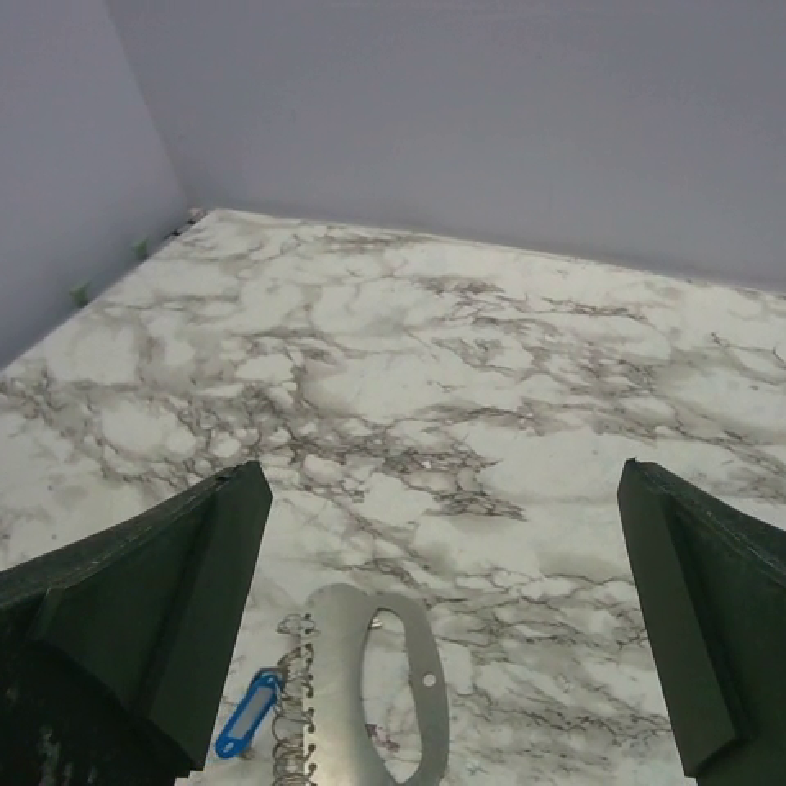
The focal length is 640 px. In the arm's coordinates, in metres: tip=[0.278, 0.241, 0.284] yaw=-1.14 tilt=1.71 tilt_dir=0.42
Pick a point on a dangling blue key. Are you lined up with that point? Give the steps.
Dangling blue key: at (238, 732)
Spot straight below the gripper: below the picture
Offset right in the picture ≈ -0.152 m
Offset up in the picture ≈ 0.048 m
Picture right, in the arm's axes = (cos(yaw), sin(yaw)) = (cos(-1.14), sin(-1.14)) = (0.418, -0.909)
Picture up, in the arm's axes = (-sin(yaw), cos(yaw)) = (0.909, 0.418)
Move = offset right * picture right + offset up * picture up = -0.152 * (0.418, -0.909) + 0.048 * (0.909, 0.418) = (-0.020, 0.158) m
New position = tip + move = (0.278, 0.241) + (-0.020, 0.158) = (0.258, 0.399) m
Length of the move = sqrt((-0.020)^2 + 0.158^2) = 0.159 m
Lined up (within 0.02 m)? 0.159 >= 0.02, so no
